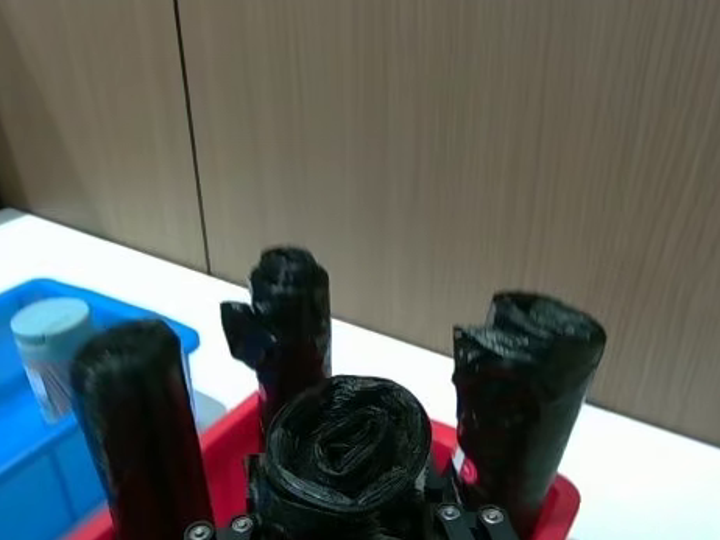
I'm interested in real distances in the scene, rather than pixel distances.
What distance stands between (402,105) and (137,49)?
0.287m

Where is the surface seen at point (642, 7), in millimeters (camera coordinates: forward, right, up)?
(347, 156, 145)

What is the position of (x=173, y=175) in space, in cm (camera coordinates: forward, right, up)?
(61.6, -18.9, 9.7)

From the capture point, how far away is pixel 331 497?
5.04 inches

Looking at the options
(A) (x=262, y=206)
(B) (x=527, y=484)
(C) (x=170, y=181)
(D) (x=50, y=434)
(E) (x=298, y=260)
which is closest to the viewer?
(B) (x=527, y=484)

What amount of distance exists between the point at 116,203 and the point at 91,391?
0.524 meters

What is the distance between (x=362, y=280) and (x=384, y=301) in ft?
0.085

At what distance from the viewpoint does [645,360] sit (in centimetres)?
42.4

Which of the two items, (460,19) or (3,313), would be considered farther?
(3,313)

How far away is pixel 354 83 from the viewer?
1.522 ft

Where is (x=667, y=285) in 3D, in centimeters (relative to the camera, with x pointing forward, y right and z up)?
(39.8, 19.5, -1.0)

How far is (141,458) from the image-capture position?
0.729 feet

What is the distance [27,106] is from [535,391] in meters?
0.704

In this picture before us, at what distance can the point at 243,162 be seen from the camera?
1.831 ft

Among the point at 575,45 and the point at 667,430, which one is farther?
the point at 667,430

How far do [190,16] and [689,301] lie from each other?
1.463 ft

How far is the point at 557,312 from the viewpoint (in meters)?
0.253

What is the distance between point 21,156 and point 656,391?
0.754 meters

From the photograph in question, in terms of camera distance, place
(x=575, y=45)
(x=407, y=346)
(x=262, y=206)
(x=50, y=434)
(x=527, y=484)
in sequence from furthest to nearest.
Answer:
(x=262, y=206), (x=407, y=346), (x=575, y=45), (x=50, y=434), (x=527, y=484)

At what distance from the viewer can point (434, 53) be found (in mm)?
422

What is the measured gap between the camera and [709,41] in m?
0.337

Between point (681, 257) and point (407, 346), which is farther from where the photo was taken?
point (407, 346)

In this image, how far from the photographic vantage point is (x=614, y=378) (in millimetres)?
442
